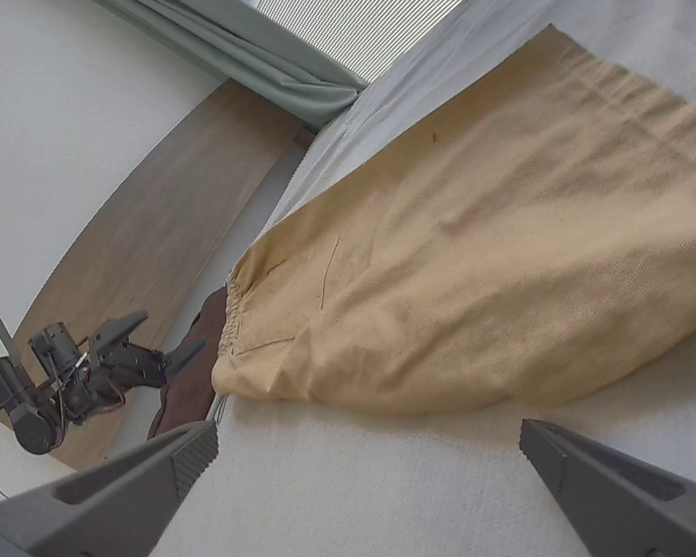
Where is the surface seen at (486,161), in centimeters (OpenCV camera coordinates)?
(9.1, -7.7, 19.6)

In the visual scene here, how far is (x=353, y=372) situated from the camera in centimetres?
17.5

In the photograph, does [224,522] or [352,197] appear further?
[352,197]

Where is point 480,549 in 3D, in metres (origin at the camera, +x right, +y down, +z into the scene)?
(0.043, 0.092, 0.087)

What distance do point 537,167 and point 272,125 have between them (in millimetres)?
1342

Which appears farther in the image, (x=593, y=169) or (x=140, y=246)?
(x=140, y=246)

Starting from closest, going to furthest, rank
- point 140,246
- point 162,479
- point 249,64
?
point 162,479 → point 140,246 → point 249,64

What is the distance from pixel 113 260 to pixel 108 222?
0.409 feet

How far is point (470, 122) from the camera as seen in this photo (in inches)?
9.53

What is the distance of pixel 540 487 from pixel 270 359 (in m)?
0.24

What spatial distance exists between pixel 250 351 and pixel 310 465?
156 mm

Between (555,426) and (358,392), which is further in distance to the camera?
(358,392)

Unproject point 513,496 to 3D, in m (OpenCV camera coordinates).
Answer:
(0.054, 0.073, 0.089)

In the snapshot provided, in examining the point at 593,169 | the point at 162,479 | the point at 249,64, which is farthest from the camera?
the point at 249,64

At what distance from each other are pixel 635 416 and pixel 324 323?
0.582 ft

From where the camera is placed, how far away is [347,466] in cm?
16.7

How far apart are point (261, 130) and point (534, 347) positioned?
1.38m

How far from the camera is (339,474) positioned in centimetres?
16.9

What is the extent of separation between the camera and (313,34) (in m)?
1.05

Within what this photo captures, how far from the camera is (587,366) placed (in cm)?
8.5

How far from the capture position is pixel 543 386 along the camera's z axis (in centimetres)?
9.5

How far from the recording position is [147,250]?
93.8 cm

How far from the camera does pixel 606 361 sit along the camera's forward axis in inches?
3.19
